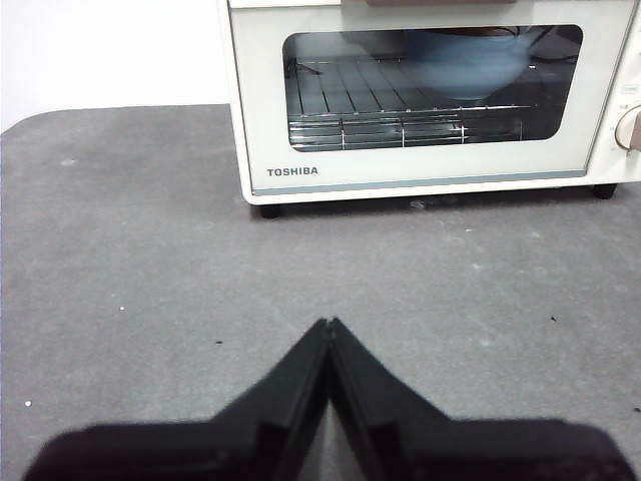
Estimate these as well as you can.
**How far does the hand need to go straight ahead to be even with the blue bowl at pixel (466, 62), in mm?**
Around 248mm

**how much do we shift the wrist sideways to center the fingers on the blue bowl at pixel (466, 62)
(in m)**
Right: 0.098m

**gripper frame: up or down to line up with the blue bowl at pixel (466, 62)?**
Up

